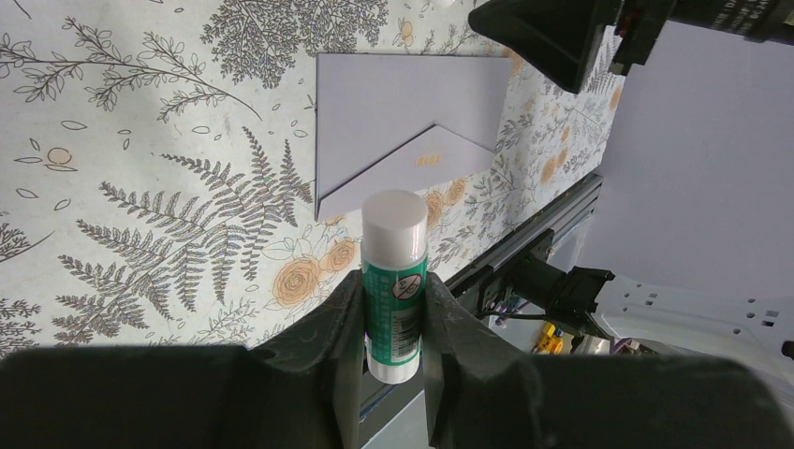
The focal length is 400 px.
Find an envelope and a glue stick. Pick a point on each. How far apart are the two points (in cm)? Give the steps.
Envelope: at (409, 108), depth ≈ 30.5 cm
Glue stick: at (395, 208), depth ≈ 10.9 cm
Difference across the image ≈ 8.6 cm
Depth difference = 30.5 - 10.9 = 19.6 cm
Distance = sqrt(difference across the image^2 + depth difference^2) = sqrt(8.6^2 + 19.6^2) = 21.4 cm
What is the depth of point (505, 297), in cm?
59.9
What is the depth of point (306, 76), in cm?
23.3
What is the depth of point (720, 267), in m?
0.704
